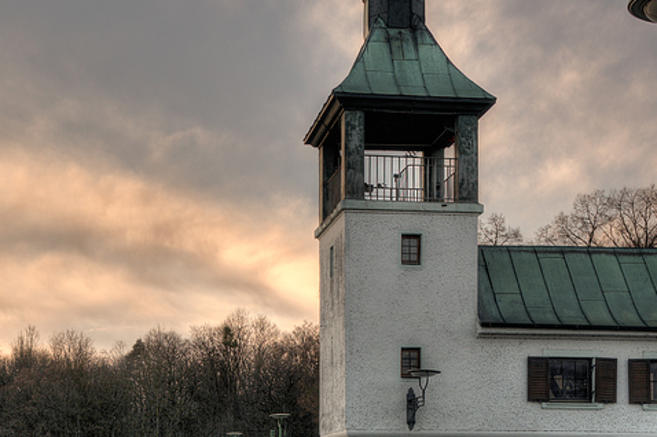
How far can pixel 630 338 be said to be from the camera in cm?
2914

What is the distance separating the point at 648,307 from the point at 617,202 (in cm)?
2892

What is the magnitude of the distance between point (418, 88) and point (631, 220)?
30355 mm

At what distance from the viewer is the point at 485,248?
31.2 m

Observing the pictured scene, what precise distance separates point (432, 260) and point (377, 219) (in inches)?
69.2

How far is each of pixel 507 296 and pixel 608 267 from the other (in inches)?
137

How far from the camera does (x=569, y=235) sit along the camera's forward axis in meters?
59.5

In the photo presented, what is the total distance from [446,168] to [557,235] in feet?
101

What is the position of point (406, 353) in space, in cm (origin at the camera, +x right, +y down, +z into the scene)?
(194, 343, 2846)

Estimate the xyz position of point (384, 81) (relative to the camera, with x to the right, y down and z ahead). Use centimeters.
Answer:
(145, -364, 3014)

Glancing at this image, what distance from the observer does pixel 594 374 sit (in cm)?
2884

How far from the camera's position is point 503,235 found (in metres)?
62.1

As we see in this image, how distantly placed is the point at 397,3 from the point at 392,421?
1235 centimetres

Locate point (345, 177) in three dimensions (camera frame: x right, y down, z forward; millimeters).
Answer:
(424, -1046, 29116)

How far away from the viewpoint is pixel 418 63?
31.1 metres

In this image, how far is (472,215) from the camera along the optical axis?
2939 centimetres

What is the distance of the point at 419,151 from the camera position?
33.6m

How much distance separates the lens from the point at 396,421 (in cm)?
2784
